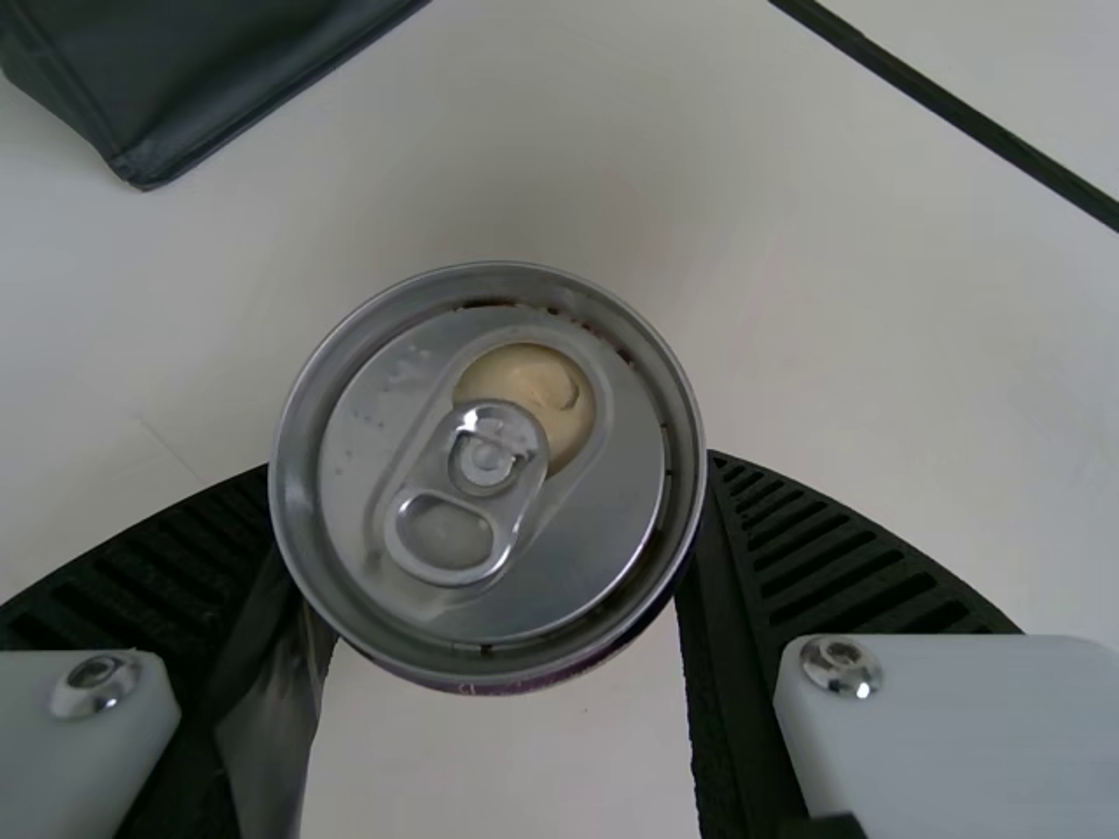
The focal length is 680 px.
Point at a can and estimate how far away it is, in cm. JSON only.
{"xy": [486, 476], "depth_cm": 9.4}
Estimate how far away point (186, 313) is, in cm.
25.0
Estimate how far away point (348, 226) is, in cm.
26.7
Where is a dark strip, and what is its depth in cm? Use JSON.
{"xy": [938, 95], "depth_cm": 31.8}
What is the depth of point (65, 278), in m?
0.249
